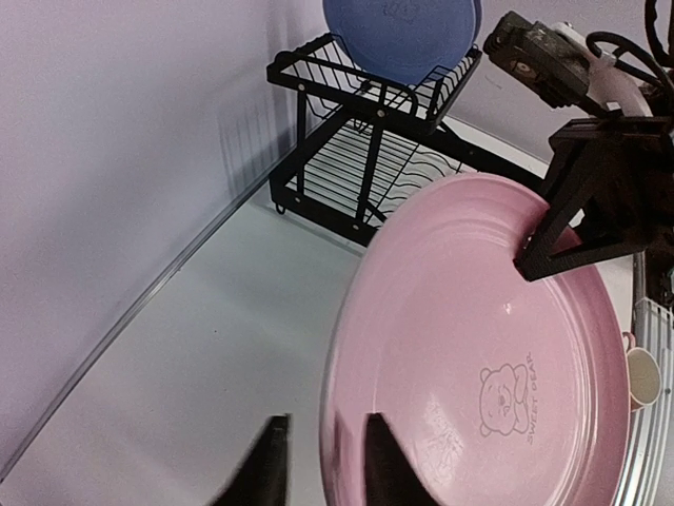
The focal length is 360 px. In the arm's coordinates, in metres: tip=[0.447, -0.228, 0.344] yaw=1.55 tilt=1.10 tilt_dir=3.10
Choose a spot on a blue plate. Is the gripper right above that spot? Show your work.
Blue plate: at (396, 39)
Where the gripper would land: (325, 433)
Offset right in the picture: about 0.090 m
Offset up in the picture: about 0.433 m
Picture right, in the arm's axes = (cos(yaw), sin(yaw)) = (cos(1.55), sin(1.55)) = (0.021, 1.000)
Picture up, in the arm's axes = (-sin(yaw), cos(yaw)) = (-1.000, 0.021)
Move = offset right * picture right + offset up * picture up = 0.090 * (0.021, 1.000) + 0.433 * (-1.000, 0.021) = (-0.431, 0.099) m
Target = tip + move = (0.447, -0.228) + (-0.431, 0.099) = (0.016, -0.129) m
Distance to move = sqrt((-0.431)^2 + 0.099^2) = 0.442 m
Lined up (within 0.02 m)? 0.442 >= 0.02, so no
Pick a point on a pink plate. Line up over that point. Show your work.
Pink plate: at (492, 371)
Where the gripper would land: (325, 433)
Offset right in the picture: about 0.073 m
Offset up in the picture: about 0.027 m
Picture right, in the arm's axes = (cos(yaw), sin(yaw)) = (cos(1.55), sin(1.55)) = (0.021, 1.000)
Picture up, in the arm's axes = (-sin(yaw), cos(yaw)) = (-1.000, 0.021)
Move = offset right * picture right + offset up * picture up = 0.073 * (0.021, 1.000) + 0.027 * (-1.000, 0.021) = (-0.025, 0.074) m
Target = tip + move = (0.447, -0.228) + (-0.025, 0.074) = (0.422, -0.154) m
Distance to move = sqrt((-0.025)^2 + 0.074^2) = 0.078 m
Lined up before the move (within 0.02 m)? 0.078 >= 0.02, so no
